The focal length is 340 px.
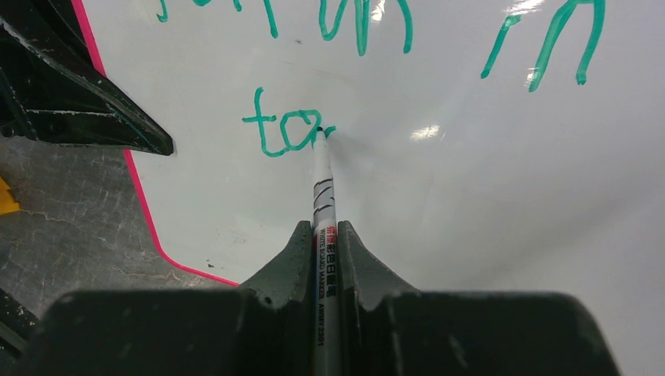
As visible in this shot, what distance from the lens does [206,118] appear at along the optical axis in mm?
197

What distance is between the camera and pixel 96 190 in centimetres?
33.5

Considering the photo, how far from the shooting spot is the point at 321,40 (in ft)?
0.506

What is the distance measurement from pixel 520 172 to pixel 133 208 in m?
0.333

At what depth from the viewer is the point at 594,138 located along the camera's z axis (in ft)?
0.492

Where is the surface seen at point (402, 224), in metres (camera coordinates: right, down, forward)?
(0.044, 0.022, 0.210)

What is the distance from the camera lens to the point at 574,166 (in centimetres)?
16.0

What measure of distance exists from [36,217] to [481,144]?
0.407m

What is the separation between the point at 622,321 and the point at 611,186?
0.116 meters

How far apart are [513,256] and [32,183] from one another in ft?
1.428

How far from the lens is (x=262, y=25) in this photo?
15.6 centimetres

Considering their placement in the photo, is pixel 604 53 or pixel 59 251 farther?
pixel 59 251

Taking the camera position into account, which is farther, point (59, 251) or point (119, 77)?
point (59, 251)

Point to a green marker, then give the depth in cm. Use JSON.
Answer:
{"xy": [323, 205], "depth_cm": 14.0}

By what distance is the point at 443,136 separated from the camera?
16.8cm

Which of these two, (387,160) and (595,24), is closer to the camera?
(595,24)

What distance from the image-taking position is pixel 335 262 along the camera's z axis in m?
0.111

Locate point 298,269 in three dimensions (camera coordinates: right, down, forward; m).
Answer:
(-0.009, 0.022, 0.092)
